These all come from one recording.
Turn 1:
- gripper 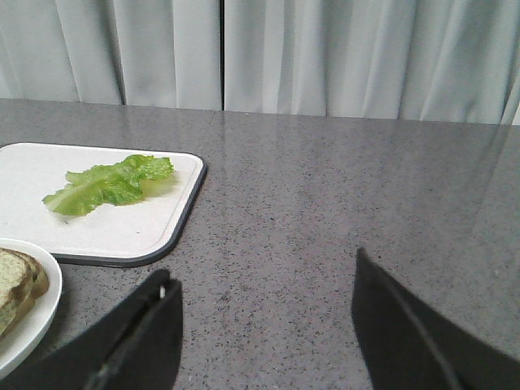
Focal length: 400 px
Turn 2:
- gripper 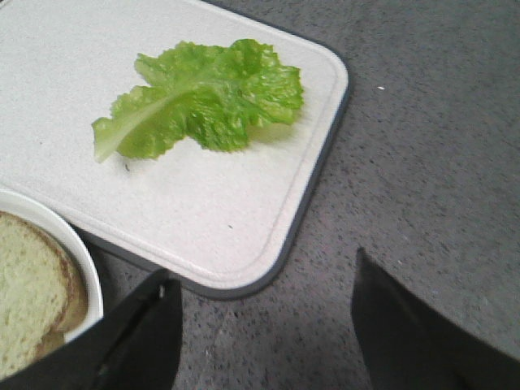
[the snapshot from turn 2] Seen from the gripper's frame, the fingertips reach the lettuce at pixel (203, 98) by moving 45mm left, 28mm up and 202mm forward.
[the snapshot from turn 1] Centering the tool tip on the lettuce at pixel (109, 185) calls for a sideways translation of 186mm left.
